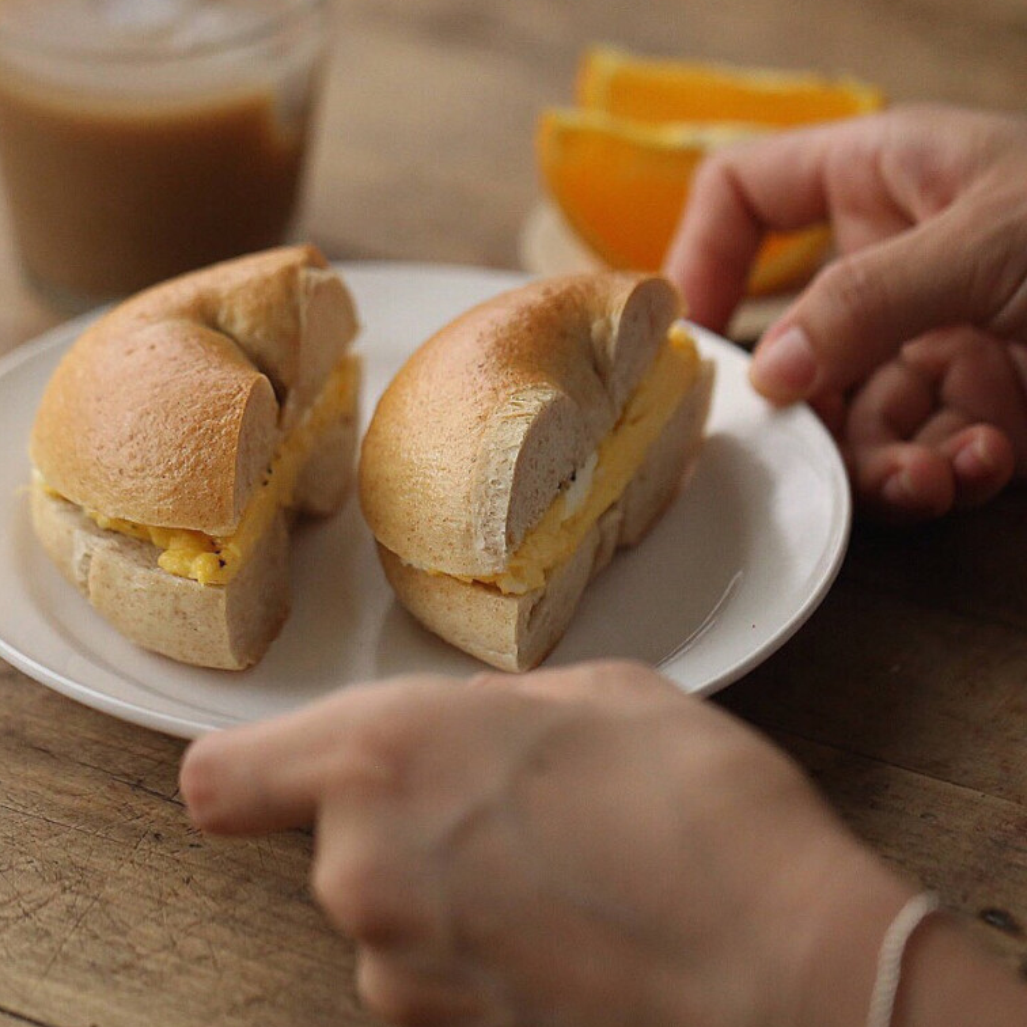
Operator: Work out how far the bagel sandwich half at pixel column 200, row 448 is from the iced coffee in glass at pixel column 147, row 78. Write numbers in words.
Robot: Fourteen centimetres
Operator: Estimate how far from the lens the iced coffee in glass is. Write numbers in words.
Robot: Fifty-six centimetres
Operator: Depth reading at the white ceramic plate? Write numbers in words.
Robot: Forty-nine centimetres
Operator: Can you measure the bagel bottom half at pixel column 567, row 580 to the white ceramic plate at pixel column 341, row 588? Write numbers in words.
Robot: Five centimetres
Operator: I need to know: is the bagel bottom half at pixel column 567, row 580 nearer the camera than the orange wedge at pixel column 667, row 143 is?
Robot: Yes
